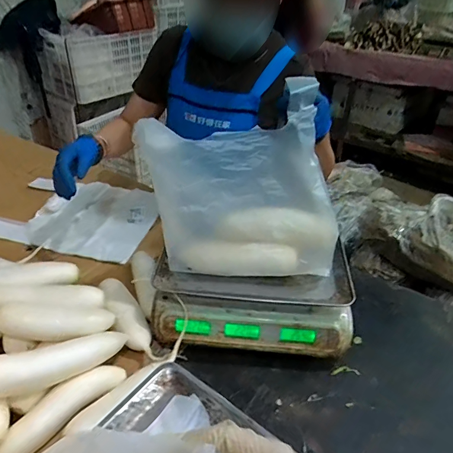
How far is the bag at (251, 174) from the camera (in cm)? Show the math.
Opposite edges: (132, 137), (315, 137)
Real span ≈ 29.4 cm
Apparent span = 315 - 132 = 183 px
Focal length ≈ 380 px
Distance from the camera = focal length · real span / apparent span = 380 · 29.4 / 183 = 61.0 cm
